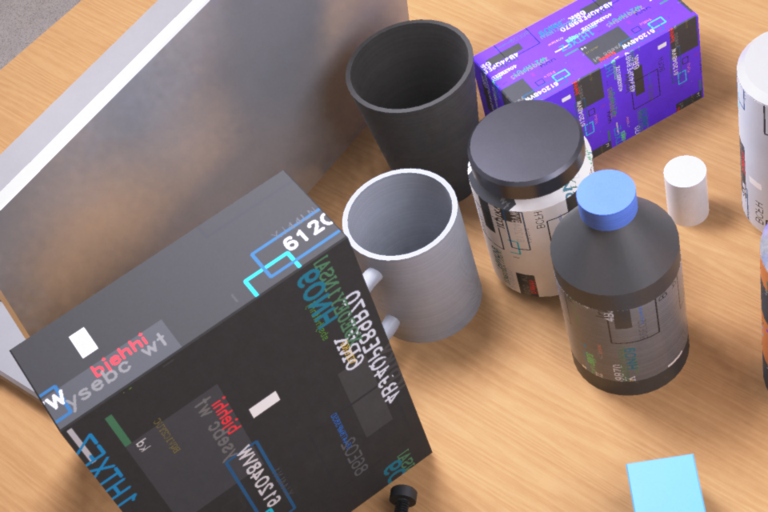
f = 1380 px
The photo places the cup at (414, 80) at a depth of 900 millimetres.
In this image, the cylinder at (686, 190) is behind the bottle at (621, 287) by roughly 114 millimetres.
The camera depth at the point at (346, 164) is 952 millimetres.
